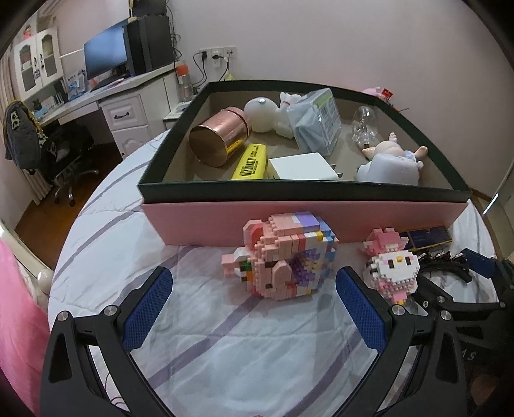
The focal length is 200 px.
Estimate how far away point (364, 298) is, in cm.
7.3
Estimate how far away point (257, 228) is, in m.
0.097
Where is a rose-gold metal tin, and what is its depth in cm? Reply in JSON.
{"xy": [218, 137], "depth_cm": 16.1}
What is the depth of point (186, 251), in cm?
13.3
